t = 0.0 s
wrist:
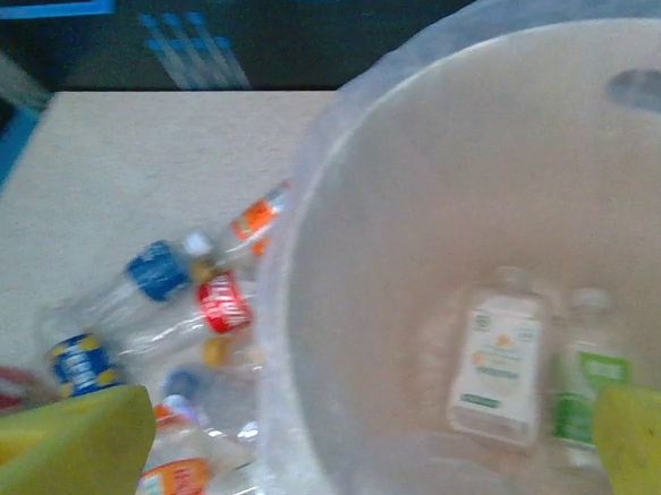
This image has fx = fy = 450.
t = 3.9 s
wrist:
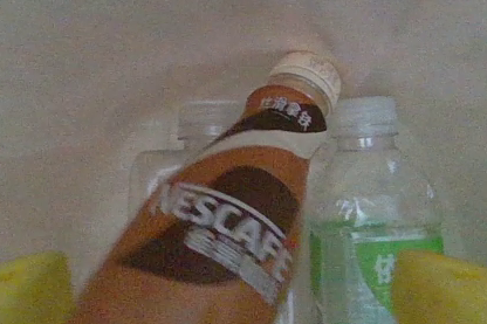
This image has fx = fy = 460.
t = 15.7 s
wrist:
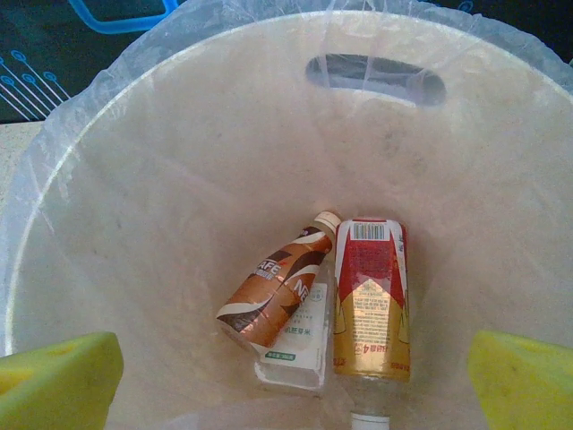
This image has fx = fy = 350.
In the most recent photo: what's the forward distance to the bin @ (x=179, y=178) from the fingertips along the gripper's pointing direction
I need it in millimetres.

About 173 mm.

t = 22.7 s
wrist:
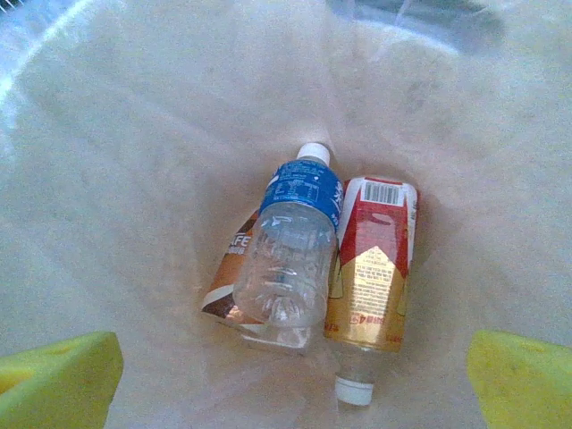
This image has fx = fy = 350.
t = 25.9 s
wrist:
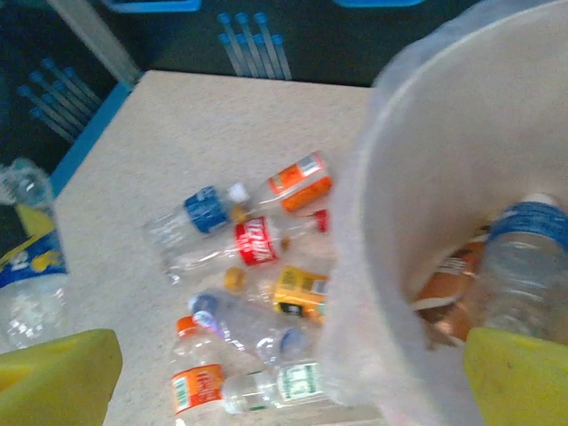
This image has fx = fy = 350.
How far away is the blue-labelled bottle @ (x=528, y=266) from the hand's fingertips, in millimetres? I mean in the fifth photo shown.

246 mm away.

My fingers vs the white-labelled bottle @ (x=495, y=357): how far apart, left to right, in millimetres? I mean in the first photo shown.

Around 112 mm right.

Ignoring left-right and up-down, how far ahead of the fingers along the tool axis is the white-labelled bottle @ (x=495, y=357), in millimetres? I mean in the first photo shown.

232 mm from the fingertips.

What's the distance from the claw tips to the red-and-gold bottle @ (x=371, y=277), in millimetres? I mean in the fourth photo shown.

Something like 194 mm.

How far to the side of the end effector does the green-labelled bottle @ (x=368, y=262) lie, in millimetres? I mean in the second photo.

Should be 63 mm right.

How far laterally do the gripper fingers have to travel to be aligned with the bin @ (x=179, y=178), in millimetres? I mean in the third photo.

I'd say 81 mm left.

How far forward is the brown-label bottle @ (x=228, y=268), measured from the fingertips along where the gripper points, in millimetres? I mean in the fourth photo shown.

Looks like 175 mm.

